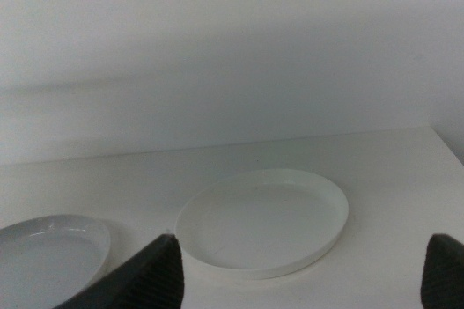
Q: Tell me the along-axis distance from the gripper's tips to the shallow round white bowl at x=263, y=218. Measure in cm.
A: 29.9
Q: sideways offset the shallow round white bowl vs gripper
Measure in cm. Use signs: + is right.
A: -2.6
